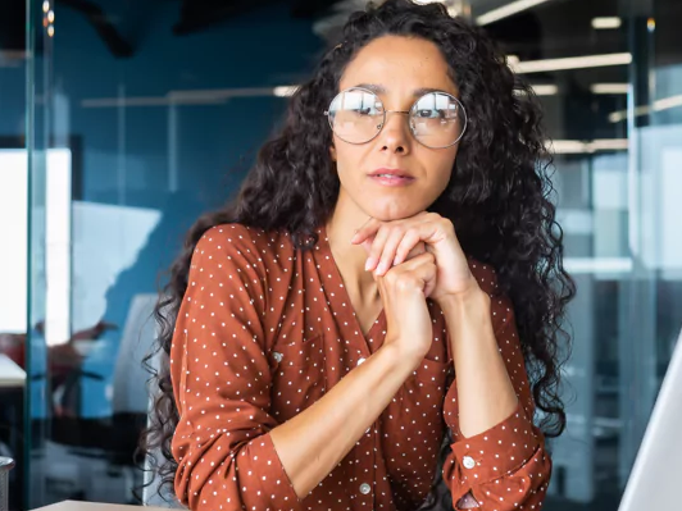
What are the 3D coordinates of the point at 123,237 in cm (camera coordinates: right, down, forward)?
(-72, -6, 370)

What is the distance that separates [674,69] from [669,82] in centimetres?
4

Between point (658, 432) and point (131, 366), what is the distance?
10.2ft

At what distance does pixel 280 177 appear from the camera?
179 centimetres

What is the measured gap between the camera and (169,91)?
3.71 meters

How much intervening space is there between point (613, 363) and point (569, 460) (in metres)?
0.35

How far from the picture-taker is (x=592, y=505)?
3.67m

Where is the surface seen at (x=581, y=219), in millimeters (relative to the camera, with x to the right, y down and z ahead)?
(791, -118, 3679)

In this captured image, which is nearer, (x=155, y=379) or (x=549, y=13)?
(x=155, y=379)

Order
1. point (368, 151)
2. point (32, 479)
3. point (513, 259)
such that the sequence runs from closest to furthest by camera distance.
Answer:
point (368, 151), point (513, 259), point (32, 479)

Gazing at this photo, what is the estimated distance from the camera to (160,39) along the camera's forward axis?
3694 millimetres

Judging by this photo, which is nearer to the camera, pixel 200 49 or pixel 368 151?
pixel 368 151

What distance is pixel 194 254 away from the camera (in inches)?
62.8

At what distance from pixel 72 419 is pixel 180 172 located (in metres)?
0.89

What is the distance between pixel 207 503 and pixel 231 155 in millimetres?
2570

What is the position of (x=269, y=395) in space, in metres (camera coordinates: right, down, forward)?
(-0.10, 0.19, 1.55)

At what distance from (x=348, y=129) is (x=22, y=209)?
2.31m

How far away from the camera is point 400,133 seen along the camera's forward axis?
157cm

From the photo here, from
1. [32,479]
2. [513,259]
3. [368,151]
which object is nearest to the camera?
[368,151]

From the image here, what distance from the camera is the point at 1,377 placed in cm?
364

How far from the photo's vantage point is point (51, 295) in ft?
12.0

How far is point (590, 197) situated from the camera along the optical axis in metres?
3.67

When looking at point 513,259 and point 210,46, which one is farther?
point 210,46
